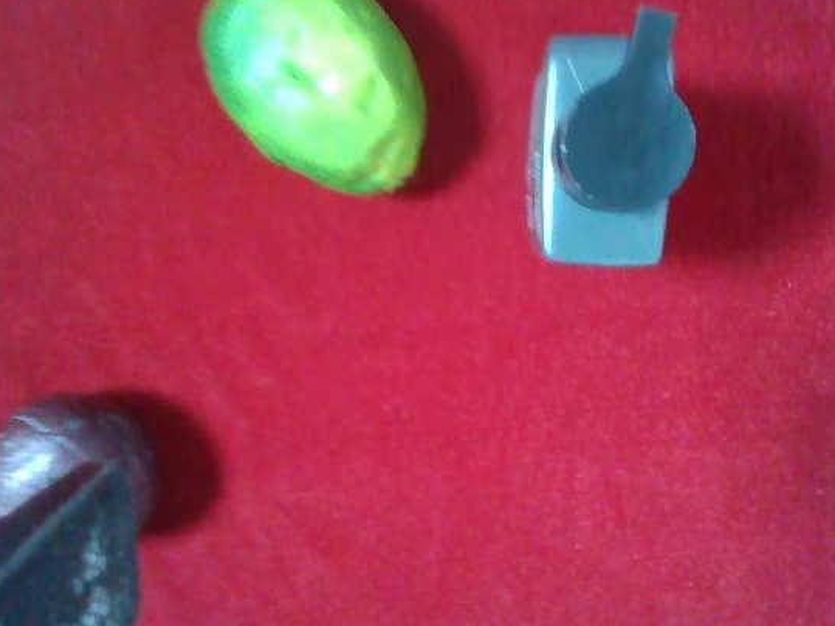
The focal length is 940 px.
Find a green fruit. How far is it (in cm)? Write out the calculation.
Location: (309, 65)
Endpoints: (205, 12), (424, 121)
Apparent size = √((424 - 205)² + (121 - 12)²) = 245 px
Physical size ≈ 8.0 cm
Depth = focal length · physical size / apparent size = 940 · 8.0 / 245 = 30.7 cm
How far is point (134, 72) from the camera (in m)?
0.357
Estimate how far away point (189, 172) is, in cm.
36.1
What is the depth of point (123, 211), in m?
0.364
